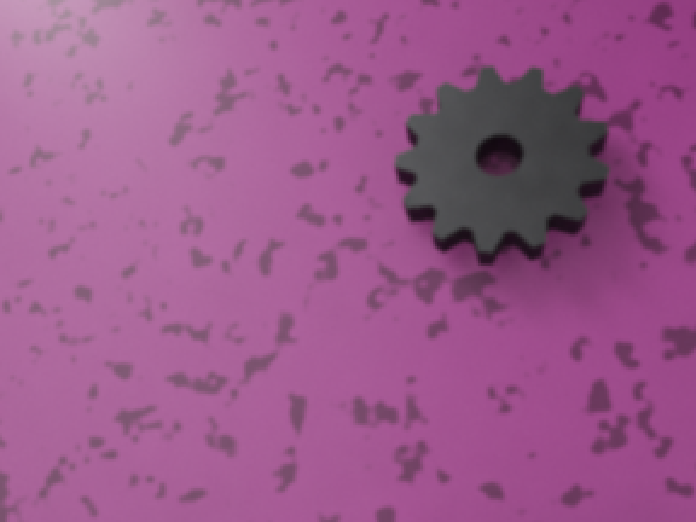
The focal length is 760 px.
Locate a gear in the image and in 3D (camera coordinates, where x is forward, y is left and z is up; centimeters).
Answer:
(515, 134), at (22.3, -4.7, 3.5)

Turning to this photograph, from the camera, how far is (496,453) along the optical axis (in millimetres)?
200

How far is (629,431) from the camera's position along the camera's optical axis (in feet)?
0.645

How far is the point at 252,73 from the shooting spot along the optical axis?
0.853ft

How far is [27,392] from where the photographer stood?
0.229 m

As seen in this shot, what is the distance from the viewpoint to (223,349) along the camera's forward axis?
22.4 centimetres

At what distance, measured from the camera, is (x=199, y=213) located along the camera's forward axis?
0.798 ft

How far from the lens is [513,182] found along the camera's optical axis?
0.713 ft
